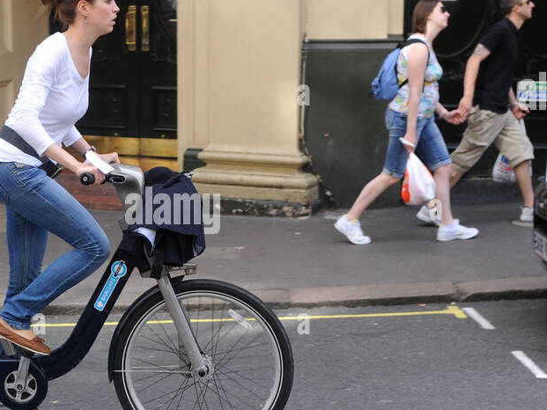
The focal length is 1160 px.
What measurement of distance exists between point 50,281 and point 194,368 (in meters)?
0.74

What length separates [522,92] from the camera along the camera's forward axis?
37.4ft

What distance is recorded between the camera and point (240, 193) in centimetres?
1072

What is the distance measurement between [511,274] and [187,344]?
12.8 feet

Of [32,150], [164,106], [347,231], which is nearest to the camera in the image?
[32,150]

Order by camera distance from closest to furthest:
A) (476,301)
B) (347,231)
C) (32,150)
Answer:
(32,150) < (476,301) < (347,231)

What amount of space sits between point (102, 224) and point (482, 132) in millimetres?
3376

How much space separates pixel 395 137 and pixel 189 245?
452cm

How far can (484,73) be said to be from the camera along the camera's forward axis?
32.3 feet

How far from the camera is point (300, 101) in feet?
34.7

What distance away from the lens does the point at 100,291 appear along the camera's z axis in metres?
5.05

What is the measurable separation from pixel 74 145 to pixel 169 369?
1.17m

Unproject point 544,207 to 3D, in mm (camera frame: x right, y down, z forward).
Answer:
(1610, 16, 7097)

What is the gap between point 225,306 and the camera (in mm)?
5014

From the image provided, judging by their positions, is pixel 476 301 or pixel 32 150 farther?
pixel 476 301

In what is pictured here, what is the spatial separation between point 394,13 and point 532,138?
193 cm

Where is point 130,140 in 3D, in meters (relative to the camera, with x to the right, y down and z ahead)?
(-1.51, -0.69, 12.23)

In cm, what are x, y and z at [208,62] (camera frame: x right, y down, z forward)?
(-61, -132, 1084)

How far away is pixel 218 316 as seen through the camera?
503 cm

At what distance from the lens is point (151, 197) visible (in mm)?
4885

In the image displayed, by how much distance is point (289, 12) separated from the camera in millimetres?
10464

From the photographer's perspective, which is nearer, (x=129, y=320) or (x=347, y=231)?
(x=129, y=320)

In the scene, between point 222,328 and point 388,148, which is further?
point 388,148
